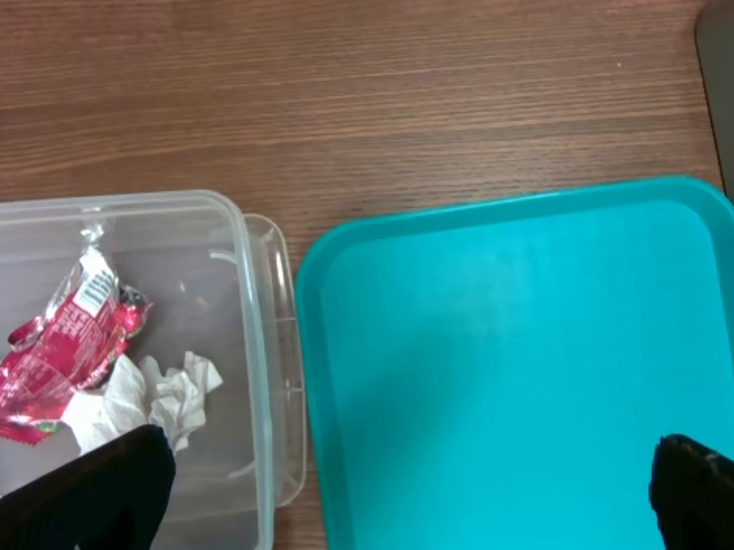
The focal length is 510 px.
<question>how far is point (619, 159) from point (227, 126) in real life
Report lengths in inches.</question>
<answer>10.8 in</answer>
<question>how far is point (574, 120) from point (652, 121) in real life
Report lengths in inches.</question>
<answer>2.2 in</answer>
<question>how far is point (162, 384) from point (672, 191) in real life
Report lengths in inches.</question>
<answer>13.9 in</answer>
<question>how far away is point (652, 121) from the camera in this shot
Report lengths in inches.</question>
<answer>13.4 in</answer>
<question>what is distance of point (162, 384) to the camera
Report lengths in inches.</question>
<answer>12.3 in</answer>
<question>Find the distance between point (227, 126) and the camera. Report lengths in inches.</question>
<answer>14.0 in</answer>
